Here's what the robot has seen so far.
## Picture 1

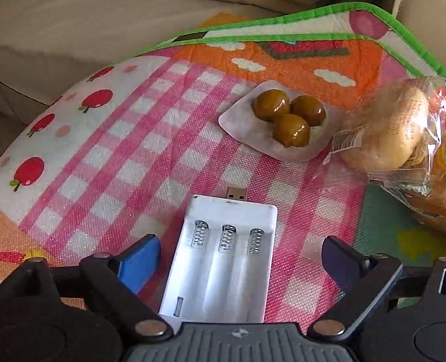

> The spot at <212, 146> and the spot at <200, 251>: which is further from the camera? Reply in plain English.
The spot at <212, 146>, I'd say.
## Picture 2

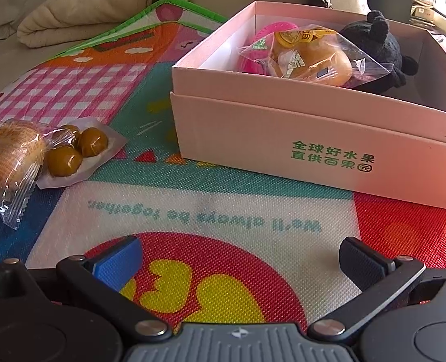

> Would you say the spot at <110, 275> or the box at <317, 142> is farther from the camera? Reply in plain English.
The box at <317, 142>, by depth.
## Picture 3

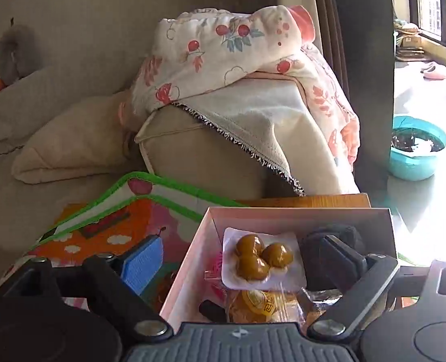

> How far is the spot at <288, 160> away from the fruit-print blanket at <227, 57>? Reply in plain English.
7.2 in or so.
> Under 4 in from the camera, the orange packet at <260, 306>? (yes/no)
no
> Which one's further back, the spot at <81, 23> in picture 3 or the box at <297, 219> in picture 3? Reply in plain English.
The spot at <81, 23> in picture 3 is the more distant one.
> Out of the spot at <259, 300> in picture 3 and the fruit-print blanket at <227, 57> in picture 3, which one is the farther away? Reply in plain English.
That's the fruit-print blanket at <227, 57> in picture 3.
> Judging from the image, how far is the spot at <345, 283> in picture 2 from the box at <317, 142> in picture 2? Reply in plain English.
Around 3.0 in.
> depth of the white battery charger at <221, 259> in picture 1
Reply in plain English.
Close to 5.9 in.
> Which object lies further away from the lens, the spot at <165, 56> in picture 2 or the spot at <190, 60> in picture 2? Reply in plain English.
Farther: the spot at <165, 56> in picture 2
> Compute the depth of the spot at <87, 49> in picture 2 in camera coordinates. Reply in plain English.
That's 15.2 in.
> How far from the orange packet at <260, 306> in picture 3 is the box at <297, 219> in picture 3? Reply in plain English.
Approximately 4.2 in.
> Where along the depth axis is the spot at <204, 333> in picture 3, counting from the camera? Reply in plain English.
I'd say 2.1 in.
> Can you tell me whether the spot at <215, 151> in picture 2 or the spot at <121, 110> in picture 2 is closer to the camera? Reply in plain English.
It's the spot at <215, 151> in picture 2.
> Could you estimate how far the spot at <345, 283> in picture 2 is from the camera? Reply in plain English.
About 5.3 in from the camera.
